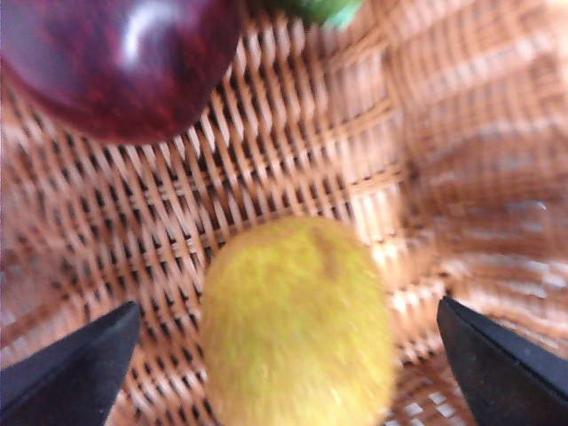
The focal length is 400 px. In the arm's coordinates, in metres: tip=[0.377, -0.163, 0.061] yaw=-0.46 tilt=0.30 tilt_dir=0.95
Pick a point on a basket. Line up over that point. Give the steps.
Basket: pixel (413, 126)
Going straight down, the gripper lands at: (294, 310)
Offset right in the picture: about 0.041 m
Offset up in the picture: about 0.057 m
Picture right, in the arm's axes = (cos(yaw), sin(yaw)) = (cos(-0.46), sin(-0.46)) = (0.896, -0.444)
Picture up, in the arm's axes = (-sin(yaw), cos(yaw)) = (0.444, 0.896)
Move = offset right * picture right + offset up * picture up = 0.041 * (0.896, -0.444) + 0.057 * (0.444, 0.896) = (0.062, 0.033) m
Target = tip + move = (0.377, -0.163) + (0.062, 0.033) = (0.439, -0.130) m
Distance to move = sqrt(0.062^2 + 0.033^2) = 0.070 m
Lined up already (within 0.02 m)? 0.070 >= 0.02, so no
